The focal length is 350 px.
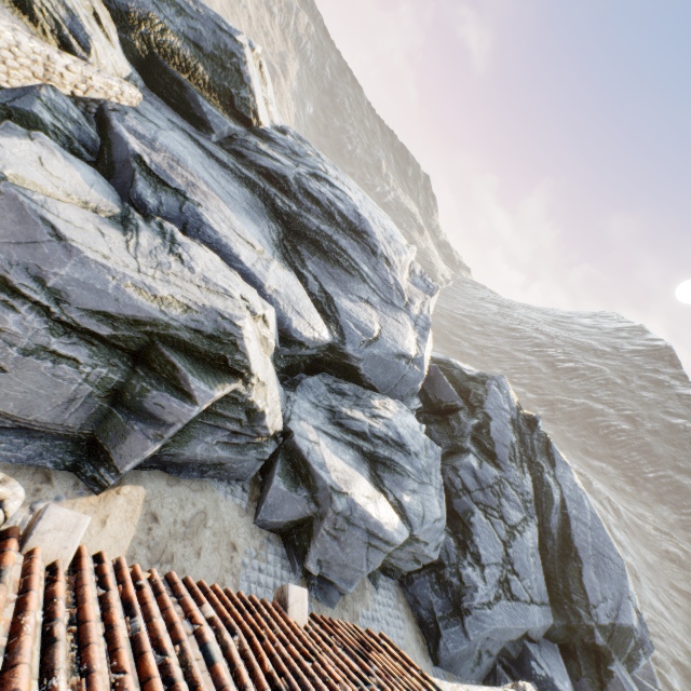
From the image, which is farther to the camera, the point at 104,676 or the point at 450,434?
the point at 450,434

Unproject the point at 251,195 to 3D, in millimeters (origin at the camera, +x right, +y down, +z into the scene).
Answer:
(-3651, -5779, 13352)

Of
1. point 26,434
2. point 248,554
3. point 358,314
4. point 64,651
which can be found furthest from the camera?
point 358,314

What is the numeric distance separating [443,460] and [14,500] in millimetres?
15112

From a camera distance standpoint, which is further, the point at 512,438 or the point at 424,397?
the point at 424,397

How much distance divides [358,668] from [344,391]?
29.0 feet

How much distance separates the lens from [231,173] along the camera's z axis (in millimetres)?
13383

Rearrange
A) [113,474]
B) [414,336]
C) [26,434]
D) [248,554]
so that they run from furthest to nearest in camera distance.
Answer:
[414,336] > [248,554] > [113,474] > [26,434]

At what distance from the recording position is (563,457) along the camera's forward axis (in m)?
17.6

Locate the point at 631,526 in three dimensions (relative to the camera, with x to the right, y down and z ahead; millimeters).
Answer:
(41561, 26319, 50281)

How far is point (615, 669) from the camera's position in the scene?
12773 mm

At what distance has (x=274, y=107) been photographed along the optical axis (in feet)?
72.9

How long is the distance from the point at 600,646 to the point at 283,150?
2500 centimetres

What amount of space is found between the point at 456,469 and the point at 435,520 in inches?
160

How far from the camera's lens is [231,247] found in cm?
991

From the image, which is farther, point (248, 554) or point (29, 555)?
point (248, 554)

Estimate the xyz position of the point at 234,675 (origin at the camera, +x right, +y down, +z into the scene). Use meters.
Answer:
(-0.85, 2.55, 2.67)

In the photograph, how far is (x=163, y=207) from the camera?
9.22 m

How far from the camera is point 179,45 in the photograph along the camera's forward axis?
1323 cm

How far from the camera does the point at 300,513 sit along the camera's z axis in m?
8.81

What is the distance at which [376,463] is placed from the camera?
36.9 feet

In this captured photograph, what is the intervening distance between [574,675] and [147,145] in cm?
2356

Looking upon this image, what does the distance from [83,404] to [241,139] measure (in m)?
13.4
